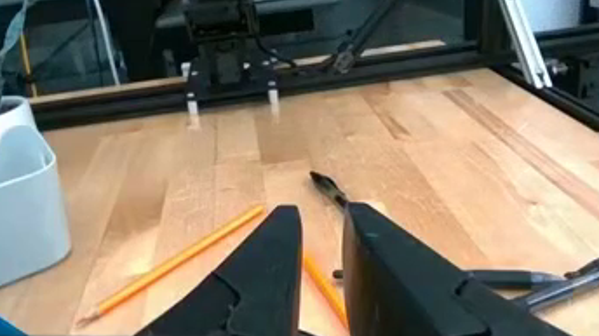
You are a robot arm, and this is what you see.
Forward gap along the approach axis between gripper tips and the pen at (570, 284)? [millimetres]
Close to 190 mm.
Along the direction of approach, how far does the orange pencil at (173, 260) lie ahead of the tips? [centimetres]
Around 26.8 cm forward.
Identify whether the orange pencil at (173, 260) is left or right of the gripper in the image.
Looks like left.
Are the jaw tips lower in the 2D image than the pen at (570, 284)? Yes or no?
No.
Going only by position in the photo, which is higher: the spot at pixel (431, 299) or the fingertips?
The fingertips are higher in the photo.
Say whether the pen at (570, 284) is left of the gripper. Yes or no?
No.
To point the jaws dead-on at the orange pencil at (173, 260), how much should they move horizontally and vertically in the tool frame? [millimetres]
The gripper should go 85 mm left and 180 mm down.
